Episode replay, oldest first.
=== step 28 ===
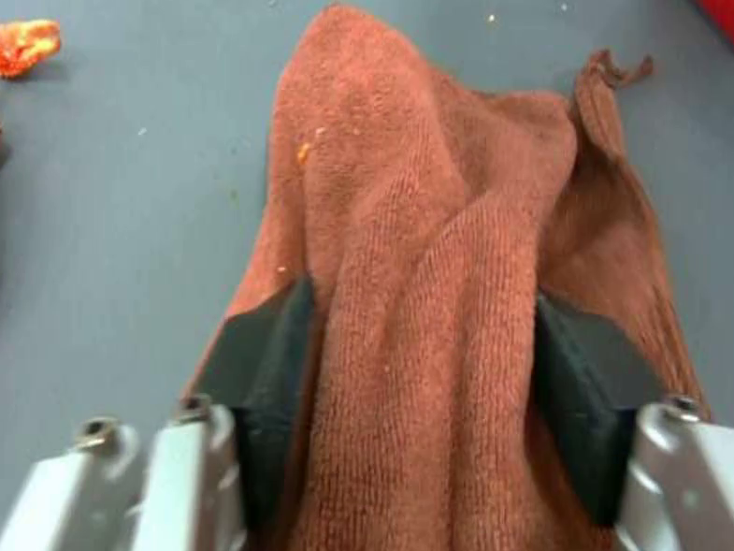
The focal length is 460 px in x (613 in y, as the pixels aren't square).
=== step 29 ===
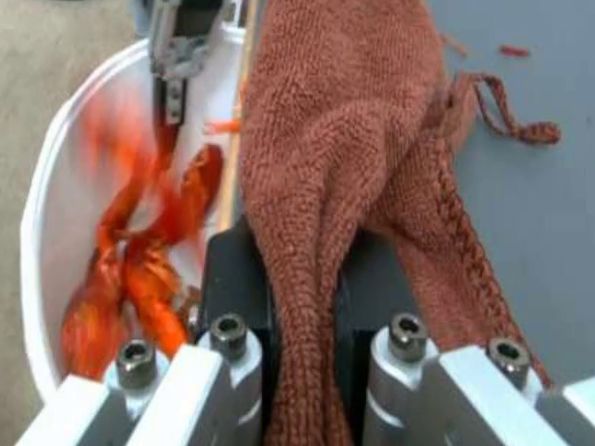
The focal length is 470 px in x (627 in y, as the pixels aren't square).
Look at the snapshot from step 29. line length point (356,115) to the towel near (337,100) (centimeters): 0.8
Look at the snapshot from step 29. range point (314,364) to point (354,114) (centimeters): 4.8
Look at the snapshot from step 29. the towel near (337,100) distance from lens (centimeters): 12.4
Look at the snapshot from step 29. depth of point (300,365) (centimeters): 10.1
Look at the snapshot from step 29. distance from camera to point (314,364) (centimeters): 10.2
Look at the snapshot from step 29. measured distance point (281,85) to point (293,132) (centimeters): 1.1
